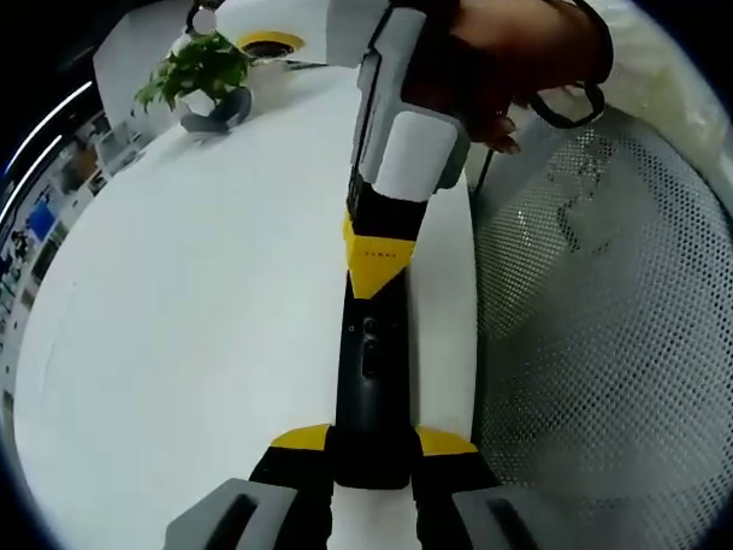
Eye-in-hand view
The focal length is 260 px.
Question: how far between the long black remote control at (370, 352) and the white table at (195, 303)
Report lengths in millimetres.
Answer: ~145 mm

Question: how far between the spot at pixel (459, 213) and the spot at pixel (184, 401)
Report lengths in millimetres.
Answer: ~261 mm

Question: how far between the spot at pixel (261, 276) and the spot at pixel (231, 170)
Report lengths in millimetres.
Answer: ~212 mm

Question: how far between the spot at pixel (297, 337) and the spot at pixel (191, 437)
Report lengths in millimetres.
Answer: ~104 mm

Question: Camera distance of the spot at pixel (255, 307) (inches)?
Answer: The camera is 6.5 in from the spot at pixel (255, 307).

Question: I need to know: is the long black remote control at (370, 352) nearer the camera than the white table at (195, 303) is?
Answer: yes

